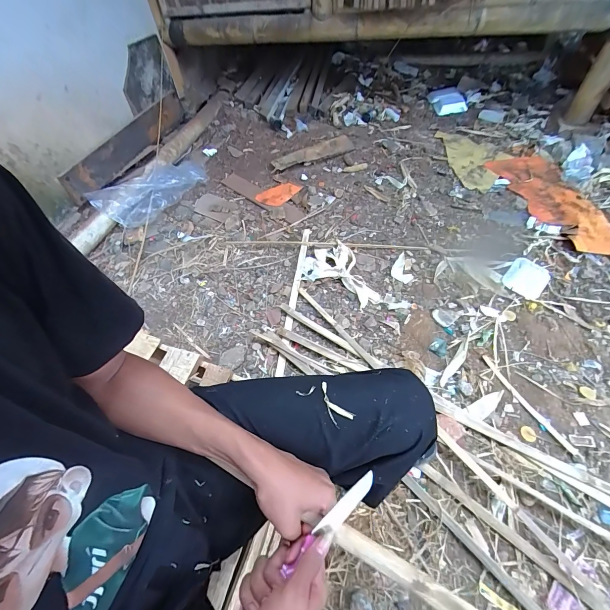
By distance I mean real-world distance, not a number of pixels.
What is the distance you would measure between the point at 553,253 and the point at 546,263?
56 millimetres

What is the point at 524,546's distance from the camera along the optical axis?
669mm

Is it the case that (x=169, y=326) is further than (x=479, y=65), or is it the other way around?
(x=479, y=65)

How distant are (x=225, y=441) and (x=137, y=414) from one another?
10.6 centimetres

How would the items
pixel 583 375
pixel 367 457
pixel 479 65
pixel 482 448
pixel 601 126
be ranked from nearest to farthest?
pixel 367 457 < pixel 482 448 < pixel 583 375 < pixel 601 126 < pixel 479 65

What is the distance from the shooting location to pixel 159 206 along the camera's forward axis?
1357 mm

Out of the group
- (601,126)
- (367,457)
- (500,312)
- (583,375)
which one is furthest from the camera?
(601,126)

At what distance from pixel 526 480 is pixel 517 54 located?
213.3 centimetres

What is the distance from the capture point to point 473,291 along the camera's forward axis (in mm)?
1063

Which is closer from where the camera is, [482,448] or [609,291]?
[482,448]

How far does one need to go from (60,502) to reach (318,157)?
1.594 m

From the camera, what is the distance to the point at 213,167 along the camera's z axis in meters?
1.573

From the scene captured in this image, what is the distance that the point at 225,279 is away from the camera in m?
1.159

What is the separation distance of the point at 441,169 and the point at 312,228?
28.26 inches

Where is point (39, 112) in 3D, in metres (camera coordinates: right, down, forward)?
(-0.986, -0.717, 1.175)

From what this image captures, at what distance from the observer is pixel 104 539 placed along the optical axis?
0.272 meters

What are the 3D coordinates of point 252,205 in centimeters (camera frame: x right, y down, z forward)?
(-23.1, -43.9, 139.8)

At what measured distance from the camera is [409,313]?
40.48 inches

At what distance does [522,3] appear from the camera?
125.5 centimetres

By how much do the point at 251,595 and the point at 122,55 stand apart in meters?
1.938

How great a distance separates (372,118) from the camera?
1.743 m

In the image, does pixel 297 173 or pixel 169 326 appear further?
pixel 297 173

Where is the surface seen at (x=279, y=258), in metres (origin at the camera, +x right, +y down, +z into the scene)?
(-0.100, -0.178, 1.217)
